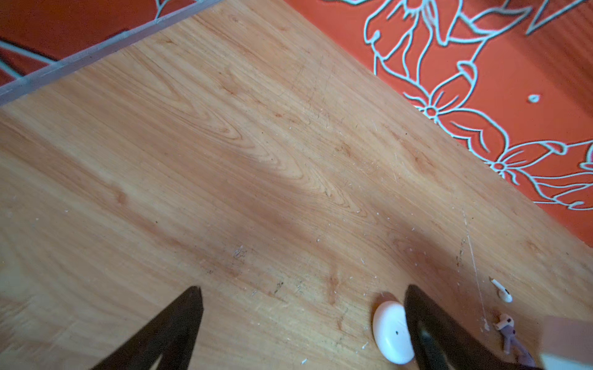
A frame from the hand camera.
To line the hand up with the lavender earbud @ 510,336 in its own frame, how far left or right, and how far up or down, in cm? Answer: Shift 28.7cm right and 22.2cm down.
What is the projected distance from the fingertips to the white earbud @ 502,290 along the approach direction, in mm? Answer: 147mm along the approach axis.
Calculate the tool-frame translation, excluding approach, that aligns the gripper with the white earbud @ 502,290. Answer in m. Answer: Shift 0.310m right and 0.200m down.
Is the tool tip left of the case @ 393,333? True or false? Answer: True
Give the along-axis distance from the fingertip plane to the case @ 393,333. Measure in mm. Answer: Around 56mm to go.
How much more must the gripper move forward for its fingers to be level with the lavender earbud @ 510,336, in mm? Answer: About 97mm along the axis.
